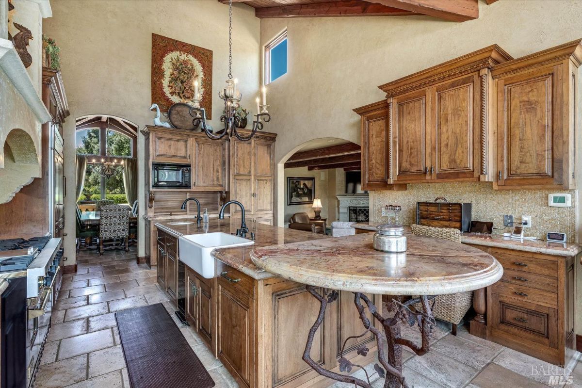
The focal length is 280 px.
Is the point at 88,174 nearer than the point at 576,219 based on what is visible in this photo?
No

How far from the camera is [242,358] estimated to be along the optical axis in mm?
1636

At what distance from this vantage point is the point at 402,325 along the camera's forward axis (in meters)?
2.69

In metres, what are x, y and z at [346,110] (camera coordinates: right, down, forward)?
(0.83, -1.25, 4.17)

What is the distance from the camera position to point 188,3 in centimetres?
538

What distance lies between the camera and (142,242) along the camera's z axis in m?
5.13

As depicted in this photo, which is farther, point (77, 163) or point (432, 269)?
point (77, 163)

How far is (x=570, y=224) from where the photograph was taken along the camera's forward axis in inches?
88.6

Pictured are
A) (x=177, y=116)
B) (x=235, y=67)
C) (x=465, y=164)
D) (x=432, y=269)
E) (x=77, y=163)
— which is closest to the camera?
(x=432, y=269)

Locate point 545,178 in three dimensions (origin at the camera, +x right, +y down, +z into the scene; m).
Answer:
(1.94, -0.12, 2.11)

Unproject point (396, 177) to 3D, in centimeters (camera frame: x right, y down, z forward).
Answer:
(118, -19, 308)

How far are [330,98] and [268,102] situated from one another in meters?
1.89

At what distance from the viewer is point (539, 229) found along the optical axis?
240 cm

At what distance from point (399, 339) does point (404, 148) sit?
222cm

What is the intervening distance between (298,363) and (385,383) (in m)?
0.55

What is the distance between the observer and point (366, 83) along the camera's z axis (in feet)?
12.7

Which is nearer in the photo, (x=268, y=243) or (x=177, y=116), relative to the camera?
(x=268, y=243)

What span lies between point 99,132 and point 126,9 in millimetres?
5681

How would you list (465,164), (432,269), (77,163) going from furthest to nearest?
(77,163)
(465,164)
(432,269)

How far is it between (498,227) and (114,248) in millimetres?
7027

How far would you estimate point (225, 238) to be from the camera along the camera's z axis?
2645mm

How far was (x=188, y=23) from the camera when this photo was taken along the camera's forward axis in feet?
17.7

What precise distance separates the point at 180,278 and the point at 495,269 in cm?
253
